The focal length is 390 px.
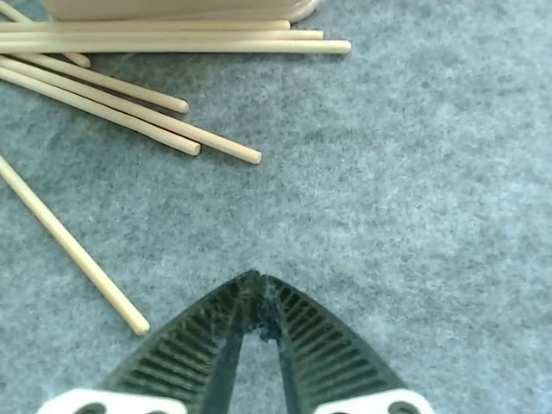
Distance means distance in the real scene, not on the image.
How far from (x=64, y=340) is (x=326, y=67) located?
0.520 ft

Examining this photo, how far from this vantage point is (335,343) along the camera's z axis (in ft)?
0.31

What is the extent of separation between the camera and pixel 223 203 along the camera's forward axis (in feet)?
0.54

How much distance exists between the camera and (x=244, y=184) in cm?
16.5

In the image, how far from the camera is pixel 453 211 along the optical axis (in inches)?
5.92

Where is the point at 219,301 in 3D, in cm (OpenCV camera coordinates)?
(-1.9, 2.7, 11.1)

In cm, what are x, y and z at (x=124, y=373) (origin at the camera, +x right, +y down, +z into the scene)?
(-3.4, 3.5, 8.2)

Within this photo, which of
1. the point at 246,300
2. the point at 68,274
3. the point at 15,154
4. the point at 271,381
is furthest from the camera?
the point at 15,154

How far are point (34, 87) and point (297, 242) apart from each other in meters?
0.15

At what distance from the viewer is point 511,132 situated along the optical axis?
158mm

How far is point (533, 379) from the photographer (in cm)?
12.9

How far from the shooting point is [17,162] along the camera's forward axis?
0.599 feet

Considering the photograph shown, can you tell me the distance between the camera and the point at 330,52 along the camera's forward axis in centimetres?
17.9

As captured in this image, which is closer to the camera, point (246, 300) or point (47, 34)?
point (246, 300)

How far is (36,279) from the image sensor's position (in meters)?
0.16

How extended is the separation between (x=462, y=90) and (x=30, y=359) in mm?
207

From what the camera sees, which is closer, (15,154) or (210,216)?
(210,216)

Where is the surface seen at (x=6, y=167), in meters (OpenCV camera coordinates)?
(-0.130, -0.018, 0.181)

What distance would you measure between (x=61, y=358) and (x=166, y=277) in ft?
0.16

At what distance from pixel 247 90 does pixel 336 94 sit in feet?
0.13

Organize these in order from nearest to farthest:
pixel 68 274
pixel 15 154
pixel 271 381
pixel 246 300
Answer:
pixel 246 300 → pixel 271 381 → pixel 68 274 → pixel 15 154

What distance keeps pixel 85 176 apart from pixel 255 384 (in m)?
0.12
